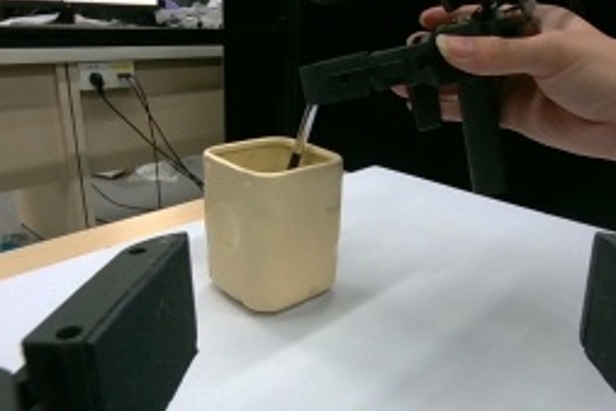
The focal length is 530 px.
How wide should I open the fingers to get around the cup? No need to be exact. 4 inches
